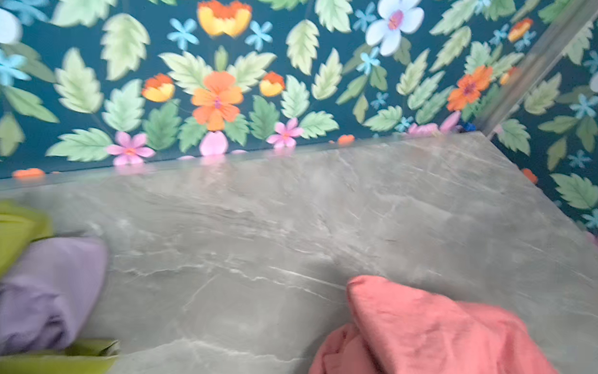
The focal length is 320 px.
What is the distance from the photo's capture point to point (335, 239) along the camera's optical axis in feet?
1.460

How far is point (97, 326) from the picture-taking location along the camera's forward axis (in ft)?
0.929

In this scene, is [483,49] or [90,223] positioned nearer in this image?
[90,223]

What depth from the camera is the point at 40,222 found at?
0.909ft

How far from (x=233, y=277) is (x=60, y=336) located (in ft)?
0.583

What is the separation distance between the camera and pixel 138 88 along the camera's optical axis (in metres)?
0.387

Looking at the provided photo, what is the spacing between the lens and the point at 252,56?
43.3cm

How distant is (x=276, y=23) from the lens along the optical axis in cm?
41.9

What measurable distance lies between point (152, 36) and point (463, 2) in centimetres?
44.0

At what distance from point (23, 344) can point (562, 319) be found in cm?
61.1

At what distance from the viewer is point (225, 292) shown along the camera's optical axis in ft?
1.141

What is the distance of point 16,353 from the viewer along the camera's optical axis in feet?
0.667

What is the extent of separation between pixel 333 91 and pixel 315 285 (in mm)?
292

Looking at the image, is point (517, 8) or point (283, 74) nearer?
point (283, 74)

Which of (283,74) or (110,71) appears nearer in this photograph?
(110,71)

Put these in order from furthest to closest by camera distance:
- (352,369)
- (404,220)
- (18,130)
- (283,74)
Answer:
(404,220) > (283,74) > (18,130) > (352,369)

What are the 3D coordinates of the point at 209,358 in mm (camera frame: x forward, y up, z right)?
(297, -160, -90)

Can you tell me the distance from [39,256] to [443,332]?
1.204ft

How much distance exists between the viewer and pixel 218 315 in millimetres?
328

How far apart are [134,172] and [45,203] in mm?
114

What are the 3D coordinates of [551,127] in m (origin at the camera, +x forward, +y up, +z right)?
(0.695, 0.097, 0.462)

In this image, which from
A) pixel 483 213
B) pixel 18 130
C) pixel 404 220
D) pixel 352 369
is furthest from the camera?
pixel 483 213

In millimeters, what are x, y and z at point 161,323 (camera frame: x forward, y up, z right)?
(304, -131, -141)
